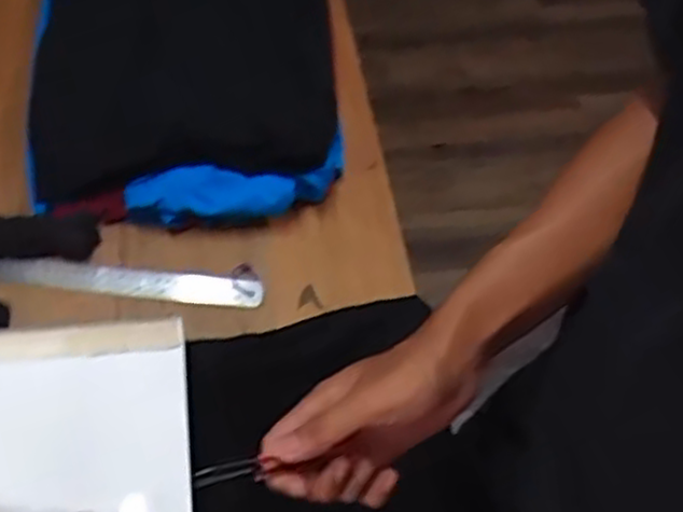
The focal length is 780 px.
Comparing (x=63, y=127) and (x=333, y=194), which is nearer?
(x=333, y=194)

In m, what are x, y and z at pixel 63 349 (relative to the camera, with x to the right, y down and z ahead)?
(-0.214, 0.073, 0.590)

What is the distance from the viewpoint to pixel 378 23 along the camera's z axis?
6.916 feet

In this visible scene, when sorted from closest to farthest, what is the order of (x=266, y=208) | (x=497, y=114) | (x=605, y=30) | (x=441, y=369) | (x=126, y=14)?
(x=441, y=369)
(x=266, y=208)
(x=126, y=14)
(x=497, y=114)
(x=605, y=30)

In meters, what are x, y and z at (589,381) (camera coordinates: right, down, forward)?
(0.141, 0.071, 0.482)

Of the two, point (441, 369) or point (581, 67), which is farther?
point (581, 67)

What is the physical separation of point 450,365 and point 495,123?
5.182ft

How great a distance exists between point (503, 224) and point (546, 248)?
1.340m

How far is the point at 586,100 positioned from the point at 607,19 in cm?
33.6

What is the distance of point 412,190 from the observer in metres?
1.829

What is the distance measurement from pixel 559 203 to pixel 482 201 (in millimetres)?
1337

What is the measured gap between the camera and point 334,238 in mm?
881

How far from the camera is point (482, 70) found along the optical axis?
2.093 metres

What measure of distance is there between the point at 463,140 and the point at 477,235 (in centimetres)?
27.1

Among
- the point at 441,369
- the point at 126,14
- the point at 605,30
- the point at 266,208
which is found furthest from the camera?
the point at 605,30

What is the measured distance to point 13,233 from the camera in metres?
0.792

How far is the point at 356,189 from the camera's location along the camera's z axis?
0.891 metres

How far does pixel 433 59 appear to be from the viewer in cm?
207.8

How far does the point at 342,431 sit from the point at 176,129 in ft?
3.330

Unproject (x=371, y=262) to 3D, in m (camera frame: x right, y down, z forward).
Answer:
(0.032, 0.006, 0.891)

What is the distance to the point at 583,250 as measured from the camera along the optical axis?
51.2 cm

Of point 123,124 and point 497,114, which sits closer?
point 123,124

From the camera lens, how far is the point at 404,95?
1.974 metres
